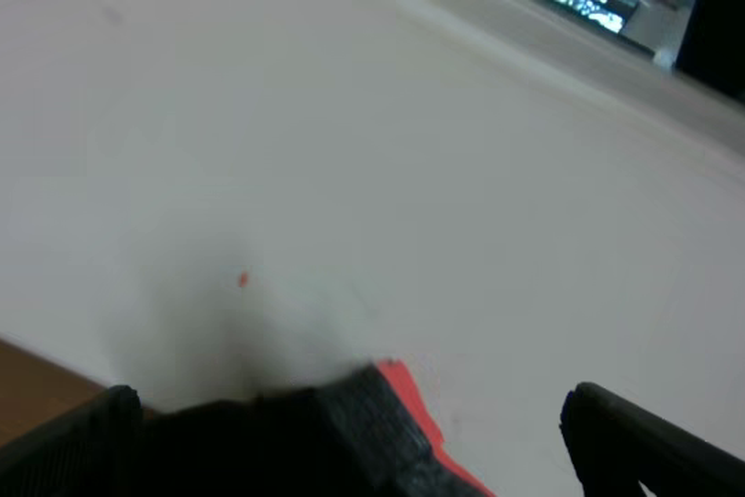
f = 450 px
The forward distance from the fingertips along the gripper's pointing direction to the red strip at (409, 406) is 6.5 in.
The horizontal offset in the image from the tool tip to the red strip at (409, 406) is 1.5 in to the right.
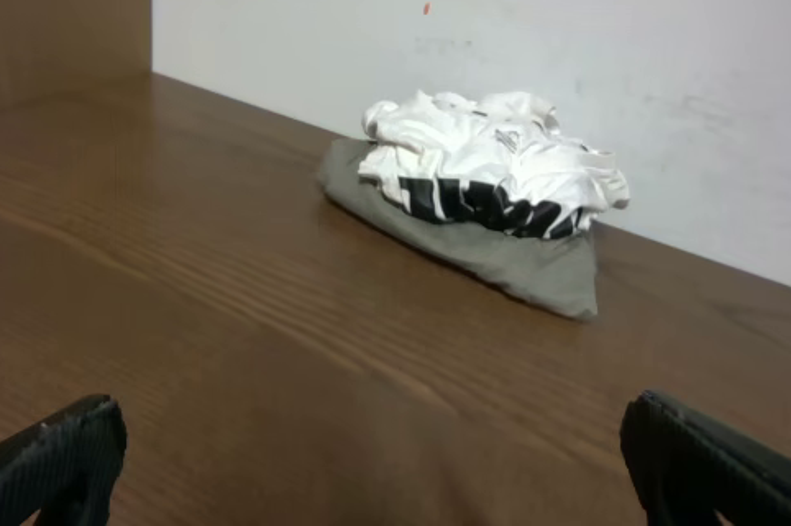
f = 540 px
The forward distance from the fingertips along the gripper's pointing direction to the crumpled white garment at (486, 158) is 13.8 in.
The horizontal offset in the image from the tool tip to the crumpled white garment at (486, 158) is 3.6 in to the right.
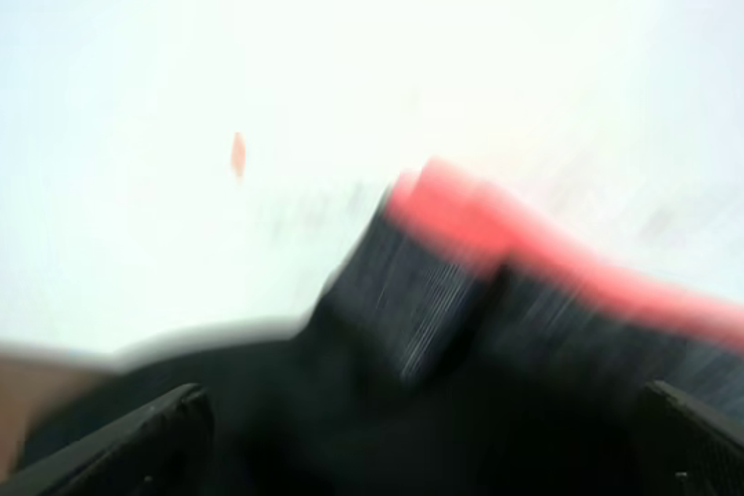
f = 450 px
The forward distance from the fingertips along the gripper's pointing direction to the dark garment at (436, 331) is 1.8 in.
